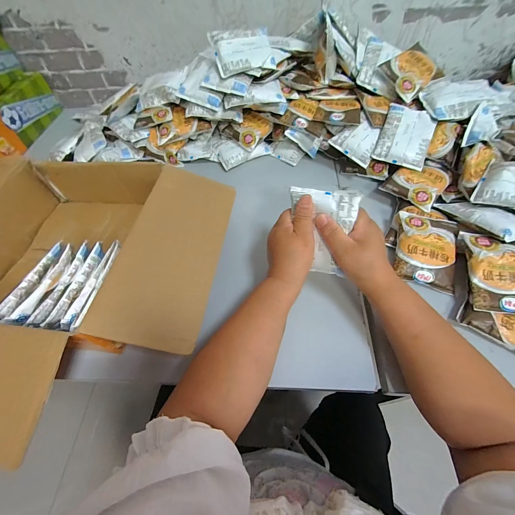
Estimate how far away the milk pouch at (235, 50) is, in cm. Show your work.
Edge pixels: (215, 56), (268, 40)
Actual size: about 11.2 cm
Size in pixels = sqrt((268 - 215)^2 + (56 - 40)^2) = 55 px
Focal length: about 260 px
Depth = focal length * actual size / size in pixels = 260 * 11.2 / 55 = 52.9 cm
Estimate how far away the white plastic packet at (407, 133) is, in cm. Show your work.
Edge pixels: (413, 109), (395, 165)
Actual size: about 11.6 cm
Size in pixels = sqrt((413 - 395)^2 + (165 - 109)^2) = 59 px
Depth = focal length * actual size / size in pixels = 260 * 11.6 / 59 = 51.1 cm
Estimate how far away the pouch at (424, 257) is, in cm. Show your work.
Edge pixels: (399, 211), (452, 293)
Actual size: about 16.3 cm
Size in pixels = sqrt((452 - 399)^2 + (293 - 211)^2) = 98 px
Depth = focal length * actual size / size in pixels = 260 * 16.3 / 98 = 43.2 cm
